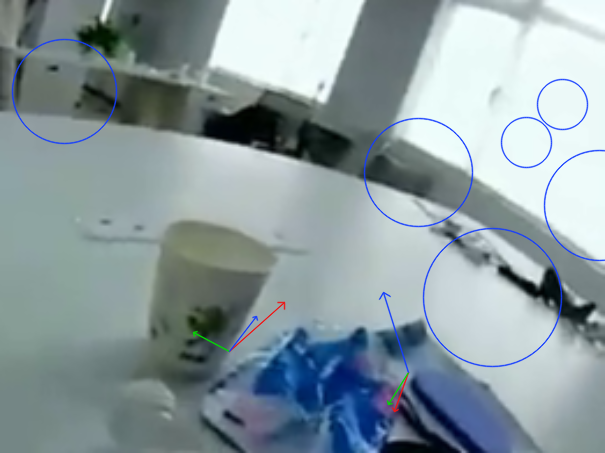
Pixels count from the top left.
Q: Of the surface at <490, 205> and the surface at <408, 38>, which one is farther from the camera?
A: the surface at <408, 38>
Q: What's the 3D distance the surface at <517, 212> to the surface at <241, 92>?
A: approximately 2.53 m
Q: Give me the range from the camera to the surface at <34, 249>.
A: approximately 0.34 m
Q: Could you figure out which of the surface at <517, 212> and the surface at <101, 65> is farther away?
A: the surface at <101, 65>
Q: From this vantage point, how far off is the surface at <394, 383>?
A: approximately 0.35 m
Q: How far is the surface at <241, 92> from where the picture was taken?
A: approximately 4.00 m
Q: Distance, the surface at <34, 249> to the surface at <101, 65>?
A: approximately 2.88 m
